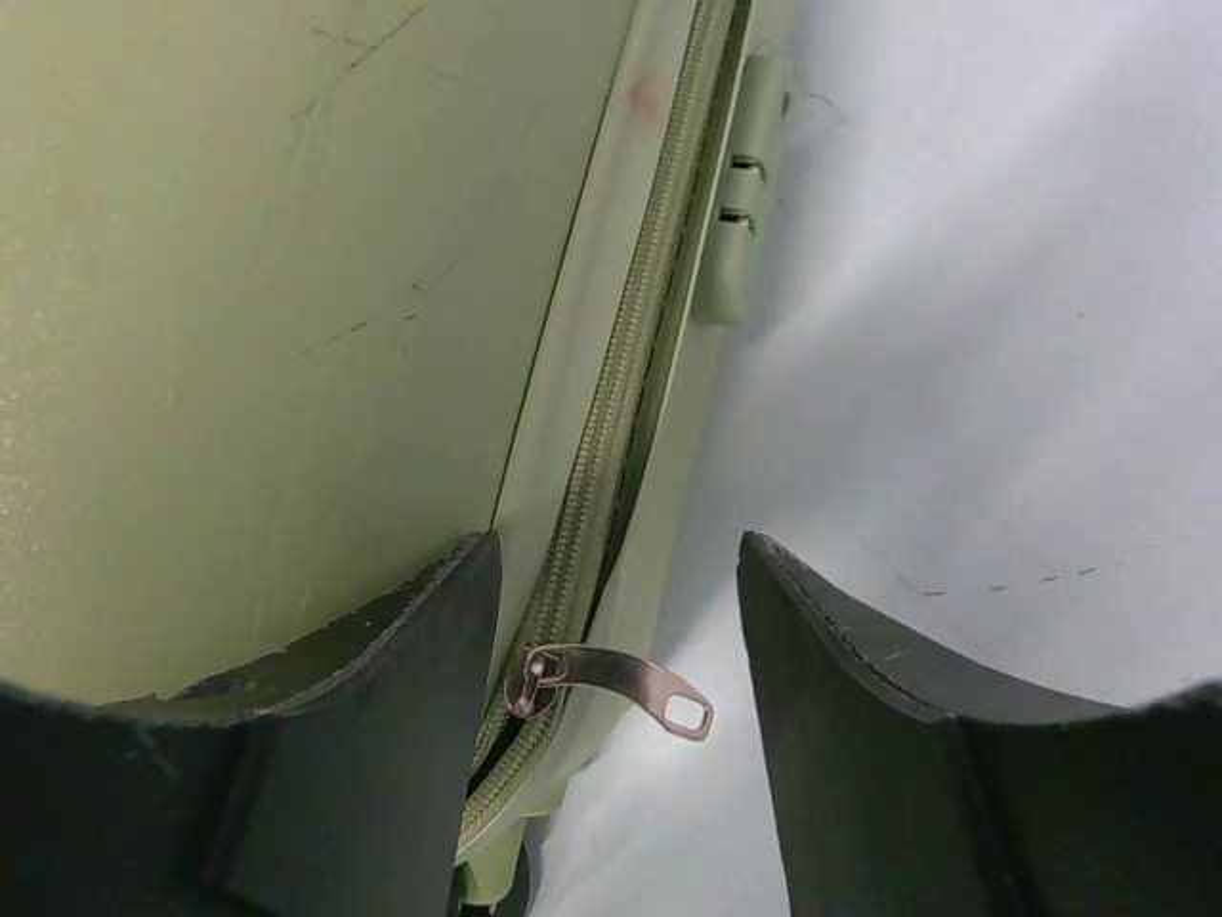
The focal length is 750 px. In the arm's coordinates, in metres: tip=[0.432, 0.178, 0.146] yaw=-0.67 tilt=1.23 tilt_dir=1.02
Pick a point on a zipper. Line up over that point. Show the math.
Zipper: at (615, 411)
Spot straight below the gripper: (726, 610)
Offset right in the picture ≈ -0.003 m
Offset up in the picture ≈ 0.032 m
Picture right, in the arm's axes = (cos(yaw), sin(yaw)) = (cos(-0.67), sin(-0.67)) = (0.784, -0.621)
Picture up, in the arm's axes = (-sin(yaw), cos(yaw)) = (0.621, 0.784)
Move = offset right × picture right + offset up × picture up = -0.003 × (0.784, -0.621) + 0.032 × (0.621, 0.784) = (0.018, 0.027) m
New position = tip + move = (0.432, 0.178) + (0.018, 0.027) = (0.450, 0.205) m
Length of the move = √(0.018² + 0.027²) = 0.032 m
Already lined up (within 0.02 m)? 0.032 ≥ 0.02, so no
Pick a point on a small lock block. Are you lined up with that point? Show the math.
Small lock block: at (737, 191)
Spot straight below the gripper: (726, 610)
Offset right in the picture ≈ 0.026 m
Offset up in the picture ≈ 0.092 m
Picture right, in the arm's axes = (cos(yaw), sin(yaw)) = (cos(-0.67), sin(-0.67)) = (0.784, -0.621)
Picture up, in the arm's axes = (-sin(yaw), cos(yaw)) = (0.621, 0.784)
Move = offset right × picture right + offset up × picture up = 0.026 × (0.784, -0.621) + 0.092 × (0.621, 0.784) = (0.078, 0.056) m
New position = tip + move = (0.432, 0.178) + (0.078, 0.056) = (0.510, 0.234) m
Length of the move = √(0.078² + 0.056²) = 0.096 m
Lined up (within 0.02 m)? 0.096 ≥ 0.02, so no
